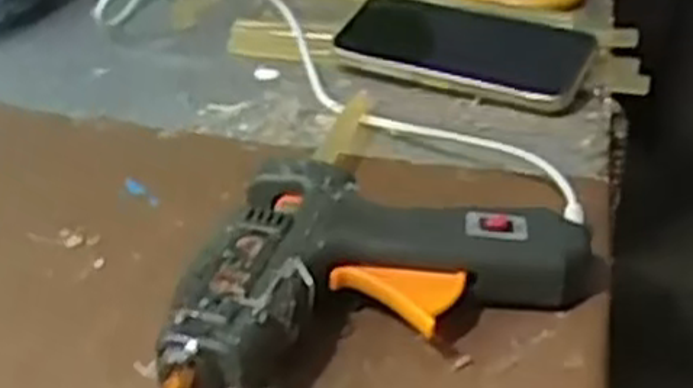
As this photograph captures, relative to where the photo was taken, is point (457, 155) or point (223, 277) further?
point (457, 155)

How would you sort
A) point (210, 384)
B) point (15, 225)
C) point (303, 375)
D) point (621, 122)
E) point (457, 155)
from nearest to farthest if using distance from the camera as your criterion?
point (210, 384)
point (303, 375)
point (15, 225)
point (457, 155)
point (621, 122)

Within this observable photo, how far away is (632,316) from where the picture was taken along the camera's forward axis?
3.533 ft

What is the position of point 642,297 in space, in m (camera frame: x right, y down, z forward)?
(0.309, 0.109, 1.082)

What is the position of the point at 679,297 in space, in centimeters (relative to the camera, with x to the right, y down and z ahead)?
(34.8, 11.0, 109.1)

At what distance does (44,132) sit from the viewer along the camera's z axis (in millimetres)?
585

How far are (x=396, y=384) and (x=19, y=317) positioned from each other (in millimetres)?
177

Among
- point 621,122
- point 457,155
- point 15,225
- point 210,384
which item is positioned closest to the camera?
point 210,384

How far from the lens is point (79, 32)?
0.690 metres

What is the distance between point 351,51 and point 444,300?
0.237 metres

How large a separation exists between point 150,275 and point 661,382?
2.419 feet

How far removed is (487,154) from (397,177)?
0.056 m

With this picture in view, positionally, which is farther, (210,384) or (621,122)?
(621,122)

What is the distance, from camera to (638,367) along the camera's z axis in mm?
1068

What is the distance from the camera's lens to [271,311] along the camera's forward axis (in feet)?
1.296

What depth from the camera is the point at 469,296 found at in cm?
45.5

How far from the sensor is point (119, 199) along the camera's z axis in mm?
533

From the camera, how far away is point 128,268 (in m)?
0.490

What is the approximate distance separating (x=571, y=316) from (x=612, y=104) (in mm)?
205

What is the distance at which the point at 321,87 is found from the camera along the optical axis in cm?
63.5

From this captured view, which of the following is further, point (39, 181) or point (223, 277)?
point (39, 181)

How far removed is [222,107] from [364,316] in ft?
0.715

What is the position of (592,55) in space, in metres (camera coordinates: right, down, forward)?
(0.150, -0.084, 0.639)
